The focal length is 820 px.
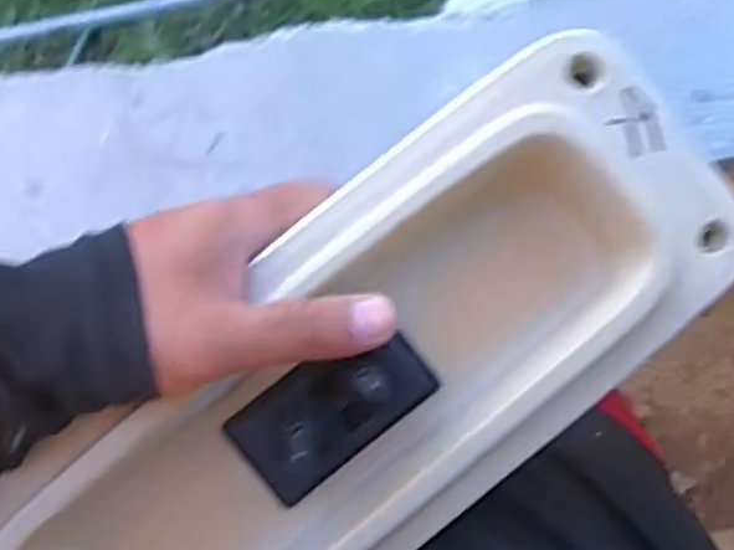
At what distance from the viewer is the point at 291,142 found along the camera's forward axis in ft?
1.63

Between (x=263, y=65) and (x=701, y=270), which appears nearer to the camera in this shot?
(x=701, y=270)

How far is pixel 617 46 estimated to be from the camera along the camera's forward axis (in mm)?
467

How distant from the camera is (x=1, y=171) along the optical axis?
503 mm

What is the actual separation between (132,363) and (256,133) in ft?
0.81

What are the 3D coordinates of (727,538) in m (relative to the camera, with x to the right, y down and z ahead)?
(0.598, 0.438, 1.317)

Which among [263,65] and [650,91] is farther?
[263,65]

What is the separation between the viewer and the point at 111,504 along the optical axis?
30.8 cm

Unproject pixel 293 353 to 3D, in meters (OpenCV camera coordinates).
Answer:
(-0.025, 0.028, 0.280)

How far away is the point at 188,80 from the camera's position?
0.49 m

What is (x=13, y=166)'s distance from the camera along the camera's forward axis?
0.50 m

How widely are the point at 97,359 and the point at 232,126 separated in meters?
0.25

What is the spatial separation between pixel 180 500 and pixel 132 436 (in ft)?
0.11

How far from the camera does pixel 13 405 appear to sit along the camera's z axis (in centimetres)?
26.9

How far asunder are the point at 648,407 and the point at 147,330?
1.29m

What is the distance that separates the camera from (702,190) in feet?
1.06

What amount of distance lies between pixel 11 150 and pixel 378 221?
0.951 feet

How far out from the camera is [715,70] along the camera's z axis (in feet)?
1.55

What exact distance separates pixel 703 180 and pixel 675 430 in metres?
1.20

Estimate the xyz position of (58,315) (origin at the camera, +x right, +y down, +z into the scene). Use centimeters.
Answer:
(-10.0, 1.4, 26.6)
